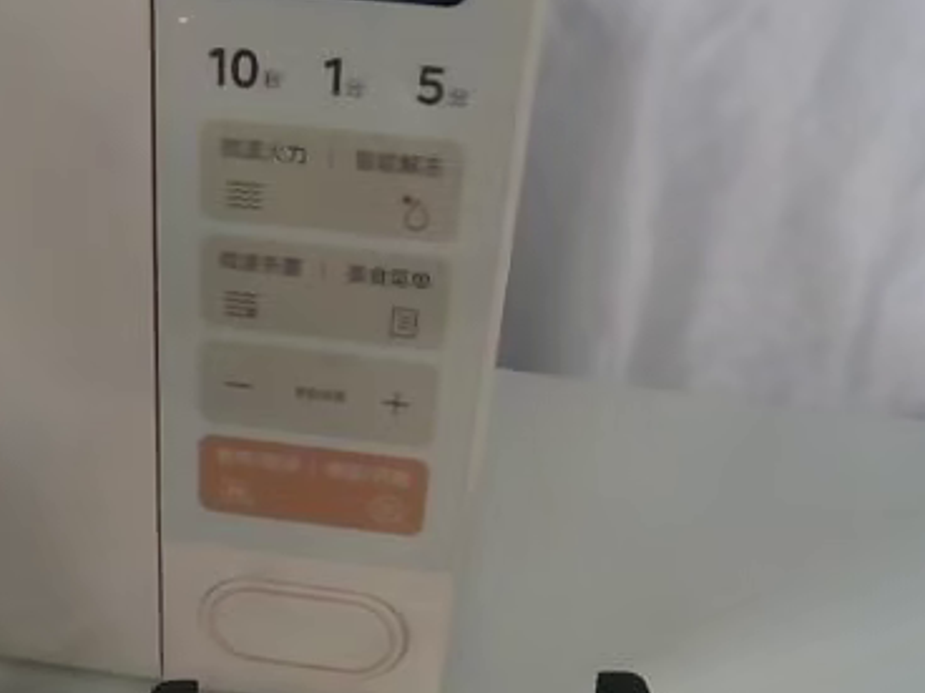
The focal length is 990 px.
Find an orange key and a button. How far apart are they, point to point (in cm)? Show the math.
Orange key: at (315, 485), depth: about 25.2 cm
Button: at (300, 628), depth: about 27.4 cm
Gap across the image: about 4.2 cm
Depth gap = 27.4 - 25.2 = 2.2 cm
Total distance = sqrt(gap across the image^2 + depth gap^2) = sqrt(4.2^2 + 2.2^2) = 4.7 cm
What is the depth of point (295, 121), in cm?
21.3
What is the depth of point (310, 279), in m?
0.229
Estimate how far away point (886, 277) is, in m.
0.563
